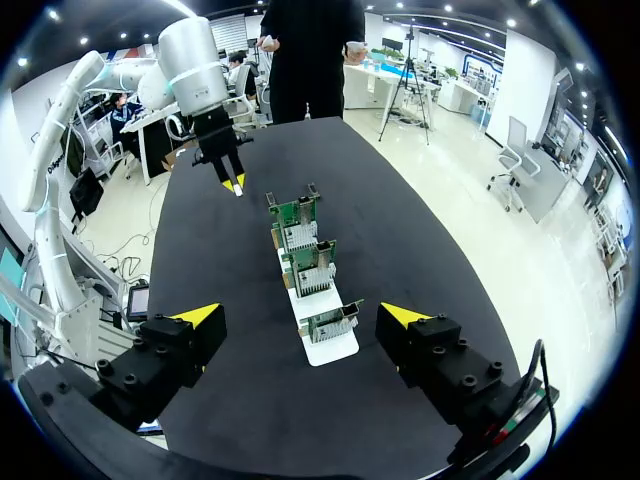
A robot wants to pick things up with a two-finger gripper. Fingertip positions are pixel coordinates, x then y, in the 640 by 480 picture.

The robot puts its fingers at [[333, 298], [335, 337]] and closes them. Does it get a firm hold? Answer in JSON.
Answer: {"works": true}

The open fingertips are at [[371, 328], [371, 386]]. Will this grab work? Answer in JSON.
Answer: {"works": false, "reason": "misses"}

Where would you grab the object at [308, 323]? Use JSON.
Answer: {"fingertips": [[327, 297], [337, 339]]}

